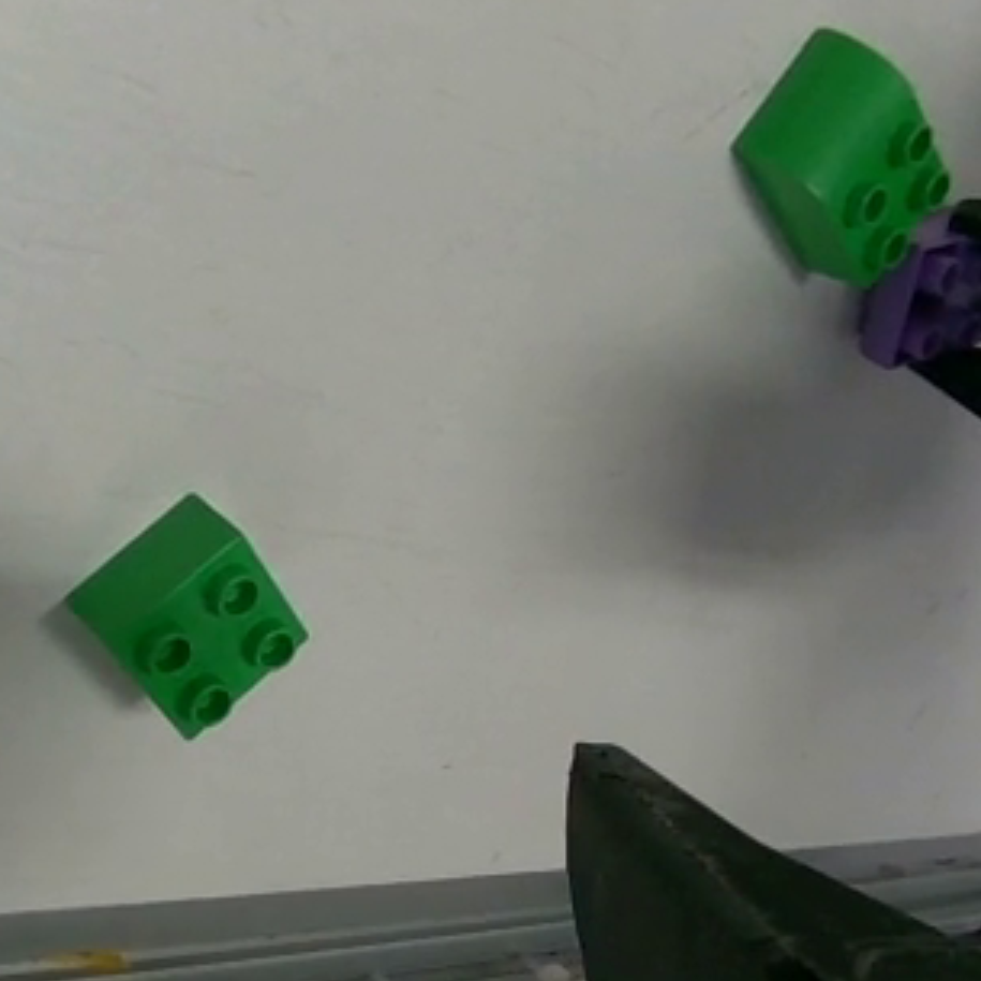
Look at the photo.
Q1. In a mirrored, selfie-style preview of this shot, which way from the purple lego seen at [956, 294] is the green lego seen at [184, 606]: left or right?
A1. Right

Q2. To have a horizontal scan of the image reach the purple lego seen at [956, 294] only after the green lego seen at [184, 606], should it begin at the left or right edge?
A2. Left

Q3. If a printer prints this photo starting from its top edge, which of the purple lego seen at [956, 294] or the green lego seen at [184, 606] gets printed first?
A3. The purple lego

